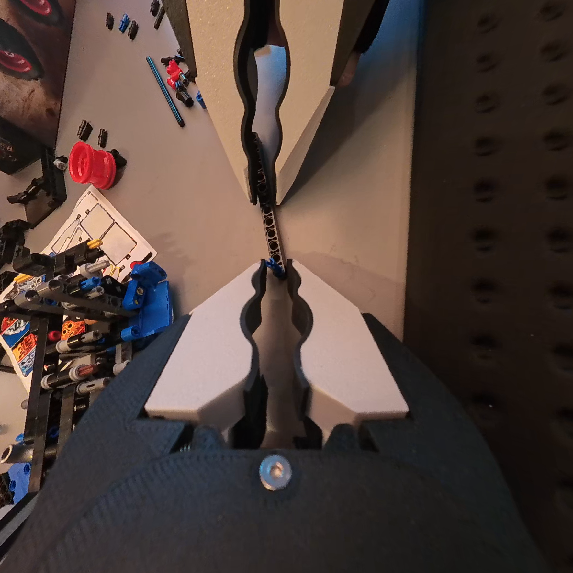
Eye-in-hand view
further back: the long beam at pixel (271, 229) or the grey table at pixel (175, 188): the grey table
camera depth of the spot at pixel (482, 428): 0.097 m
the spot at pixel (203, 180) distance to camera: 0.188 m
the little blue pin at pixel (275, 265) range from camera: 0.145 m
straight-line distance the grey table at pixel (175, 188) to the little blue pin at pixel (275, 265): 0.111 m
